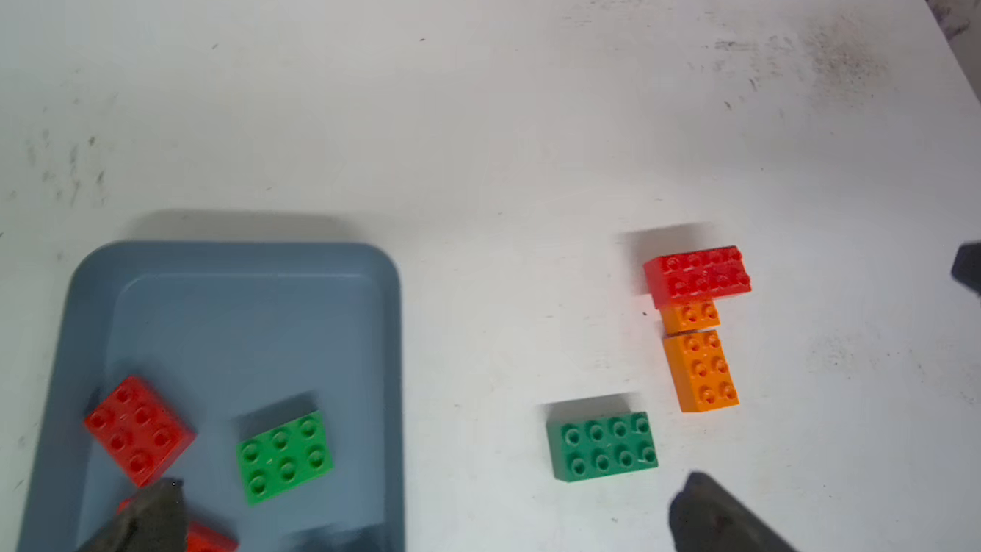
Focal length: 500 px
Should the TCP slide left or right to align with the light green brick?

Left

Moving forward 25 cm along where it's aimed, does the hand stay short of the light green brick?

No

